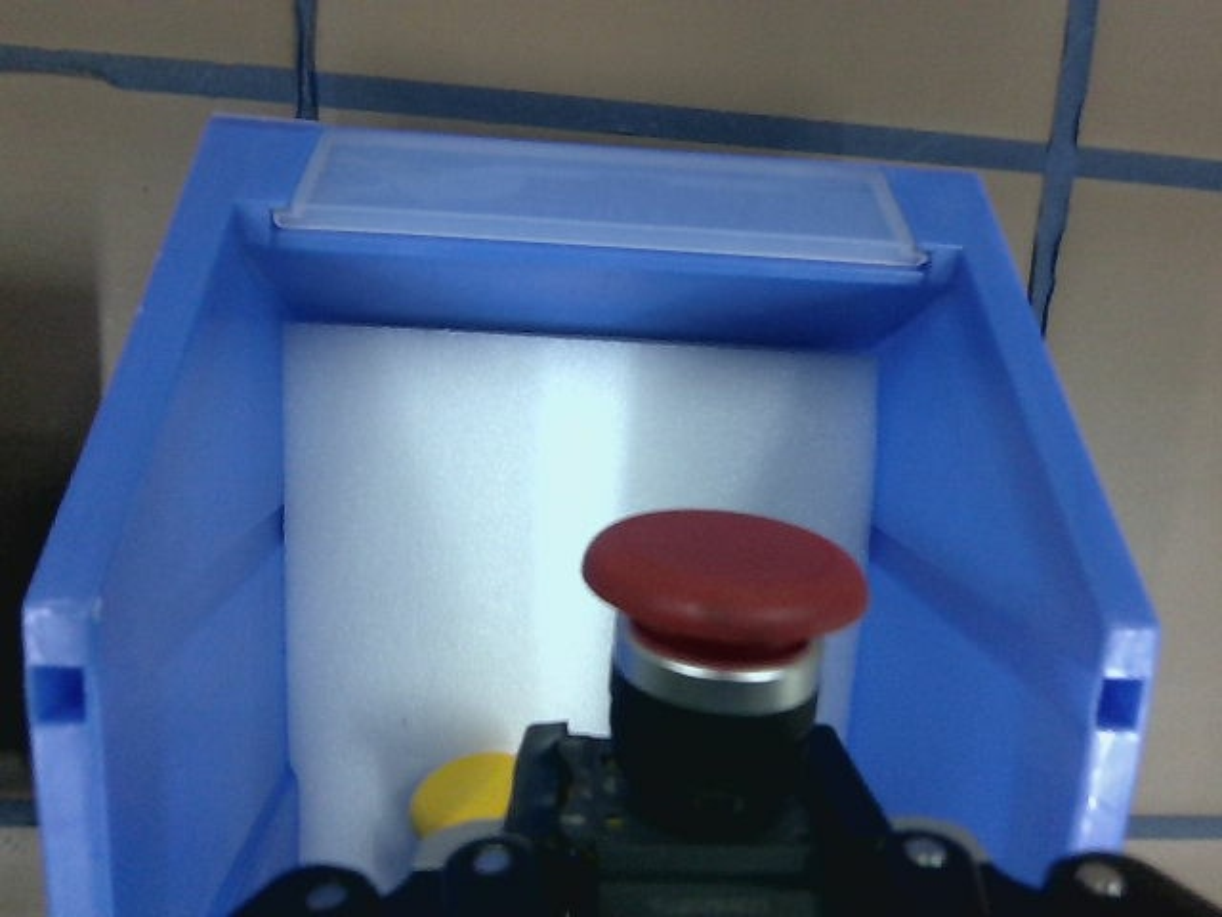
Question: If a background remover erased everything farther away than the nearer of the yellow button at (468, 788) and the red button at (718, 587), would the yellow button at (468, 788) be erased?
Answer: yes

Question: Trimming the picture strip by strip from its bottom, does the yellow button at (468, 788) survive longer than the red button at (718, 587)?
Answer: no

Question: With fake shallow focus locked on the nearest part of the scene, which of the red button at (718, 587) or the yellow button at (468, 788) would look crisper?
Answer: the red button

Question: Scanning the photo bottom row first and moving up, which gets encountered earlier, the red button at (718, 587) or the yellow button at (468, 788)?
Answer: the yellow button

